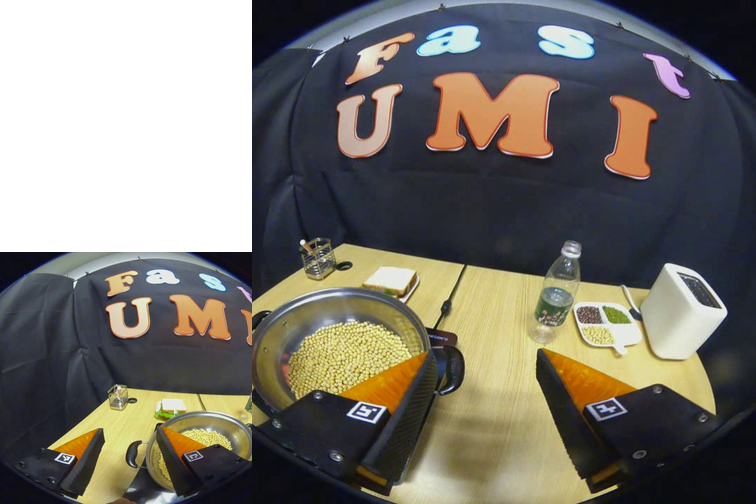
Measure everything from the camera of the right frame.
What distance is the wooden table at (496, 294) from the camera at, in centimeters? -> 54.2 centimeters
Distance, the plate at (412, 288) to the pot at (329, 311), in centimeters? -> 24.0 centimeters
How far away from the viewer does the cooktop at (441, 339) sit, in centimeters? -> 33.3 centimeters
